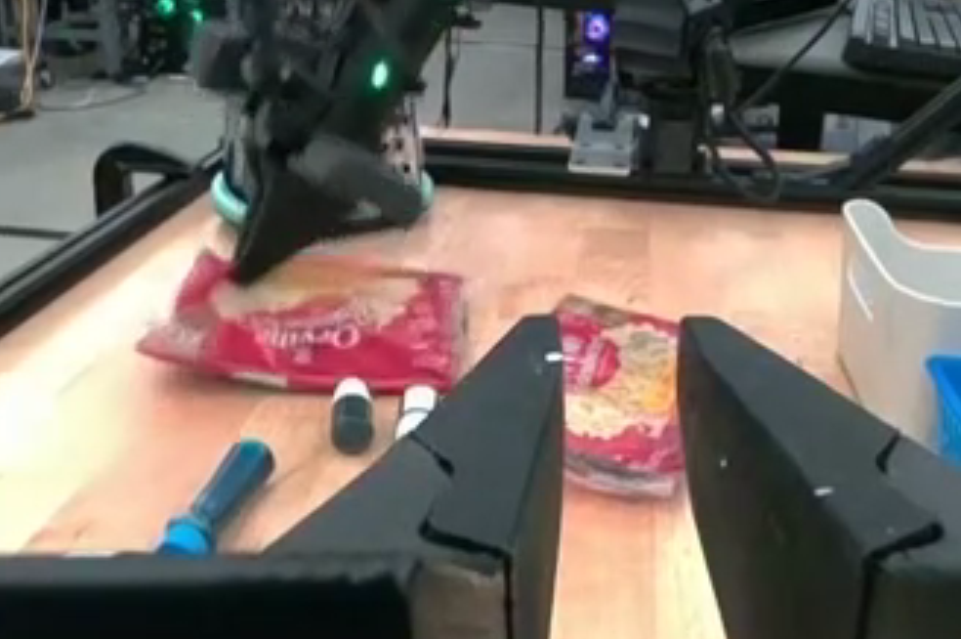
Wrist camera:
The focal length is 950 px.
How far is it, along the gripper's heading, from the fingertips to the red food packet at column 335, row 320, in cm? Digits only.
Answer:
35.3
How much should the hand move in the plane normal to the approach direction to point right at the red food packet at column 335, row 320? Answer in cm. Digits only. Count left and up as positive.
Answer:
[+11.5, -18.6]
